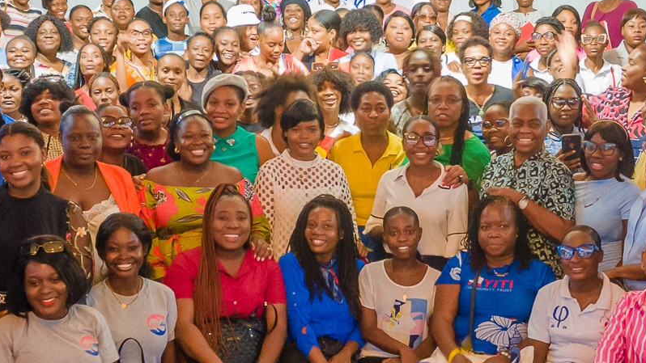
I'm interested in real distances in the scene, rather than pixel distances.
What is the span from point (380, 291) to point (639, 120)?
189 centimetres

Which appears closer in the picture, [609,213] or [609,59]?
[609,213]

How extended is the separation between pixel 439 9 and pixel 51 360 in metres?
5.95

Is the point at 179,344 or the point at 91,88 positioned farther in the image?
the point at 91,88

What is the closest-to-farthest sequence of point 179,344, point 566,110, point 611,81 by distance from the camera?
point 179,344 → point 566,110 → point 611,81

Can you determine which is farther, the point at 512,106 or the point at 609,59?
the point at 609,59

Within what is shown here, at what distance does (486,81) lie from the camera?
18.9ft

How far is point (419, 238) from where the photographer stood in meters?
4.16

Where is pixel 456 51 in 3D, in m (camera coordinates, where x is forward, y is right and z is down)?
(6.94, 0.93, -0.90)

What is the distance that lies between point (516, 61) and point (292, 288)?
332 centimetres

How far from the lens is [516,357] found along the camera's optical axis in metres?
3.95

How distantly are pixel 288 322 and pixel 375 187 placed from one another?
2.79 feet

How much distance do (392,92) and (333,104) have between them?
1.21ft

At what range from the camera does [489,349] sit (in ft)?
13.0

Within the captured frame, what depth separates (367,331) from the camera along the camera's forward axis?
405cm

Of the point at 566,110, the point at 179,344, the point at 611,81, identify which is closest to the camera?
the point at 179,344

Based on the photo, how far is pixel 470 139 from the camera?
471 centimetres

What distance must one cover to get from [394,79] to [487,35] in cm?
158

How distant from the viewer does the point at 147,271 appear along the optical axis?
401 cm

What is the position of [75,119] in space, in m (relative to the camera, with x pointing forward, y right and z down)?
(3.94, -0.94, -0.24)

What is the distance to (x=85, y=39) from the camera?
7966mm

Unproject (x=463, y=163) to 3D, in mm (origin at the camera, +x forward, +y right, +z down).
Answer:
(4639, 654, -82)

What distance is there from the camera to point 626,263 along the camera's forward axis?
4036mm
